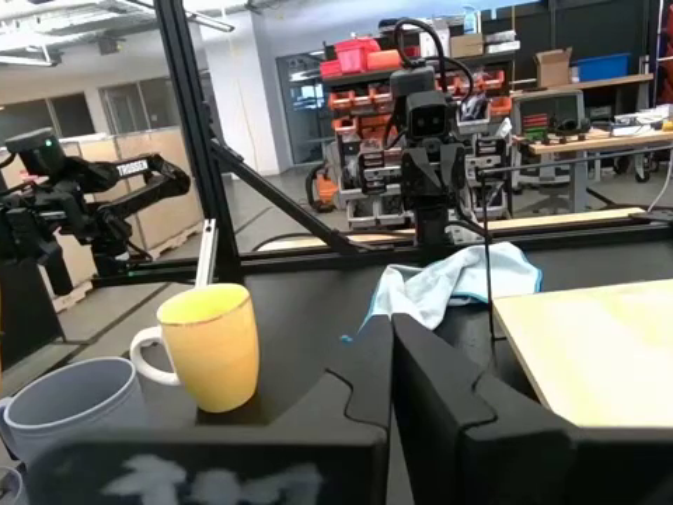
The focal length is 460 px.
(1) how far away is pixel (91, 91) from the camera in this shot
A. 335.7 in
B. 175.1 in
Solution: B
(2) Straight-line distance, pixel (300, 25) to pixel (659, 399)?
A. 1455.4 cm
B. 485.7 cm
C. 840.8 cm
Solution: B
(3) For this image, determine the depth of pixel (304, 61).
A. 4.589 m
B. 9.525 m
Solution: A
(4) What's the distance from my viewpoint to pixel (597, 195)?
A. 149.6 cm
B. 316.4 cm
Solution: B
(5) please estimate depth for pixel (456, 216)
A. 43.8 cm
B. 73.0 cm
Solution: B
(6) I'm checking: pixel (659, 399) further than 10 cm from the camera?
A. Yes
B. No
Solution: A
